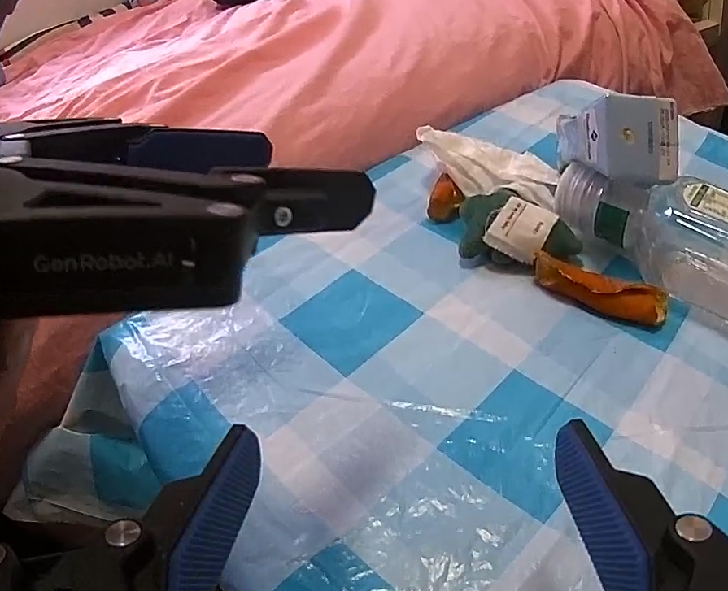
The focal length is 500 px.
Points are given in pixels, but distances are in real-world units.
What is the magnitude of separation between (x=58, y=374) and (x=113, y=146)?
200 millimetres

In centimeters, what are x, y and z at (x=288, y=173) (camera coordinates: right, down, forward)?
(-2.0, -3.2, 12.8)

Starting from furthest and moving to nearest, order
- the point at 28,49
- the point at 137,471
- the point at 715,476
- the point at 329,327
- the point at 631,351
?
the point at 28,49 → the point at 137,471 → the point at 329,327 → the point at 631,351 → the point at 715,476

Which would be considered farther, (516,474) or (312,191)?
(516,474)

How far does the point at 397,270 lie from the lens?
0.936 feet

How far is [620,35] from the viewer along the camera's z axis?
523 millimetres

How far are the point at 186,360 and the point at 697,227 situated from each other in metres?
0.272

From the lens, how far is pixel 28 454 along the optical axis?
0.289 m

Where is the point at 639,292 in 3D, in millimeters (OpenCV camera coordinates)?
(139, -2, 227)

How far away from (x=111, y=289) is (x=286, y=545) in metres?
0.138

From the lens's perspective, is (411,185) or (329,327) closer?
(329,327)

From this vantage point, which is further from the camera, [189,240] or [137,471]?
[137,471]

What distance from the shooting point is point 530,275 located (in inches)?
10.56

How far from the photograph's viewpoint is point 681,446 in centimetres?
17.7

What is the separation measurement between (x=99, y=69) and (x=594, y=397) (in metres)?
0.963

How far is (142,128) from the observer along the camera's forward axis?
16.3 cm

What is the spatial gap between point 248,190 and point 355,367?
14.5 centimetres

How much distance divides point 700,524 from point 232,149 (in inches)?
7.51

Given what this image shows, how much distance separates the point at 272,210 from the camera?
12.1 centimetres

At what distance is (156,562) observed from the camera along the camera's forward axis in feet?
0.241

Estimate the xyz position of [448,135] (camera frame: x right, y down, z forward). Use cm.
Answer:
(5.8, -11.3, 33.7)

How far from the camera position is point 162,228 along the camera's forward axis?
80mm

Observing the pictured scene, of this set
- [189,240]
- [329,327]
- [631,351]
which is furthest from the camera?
[329,327]
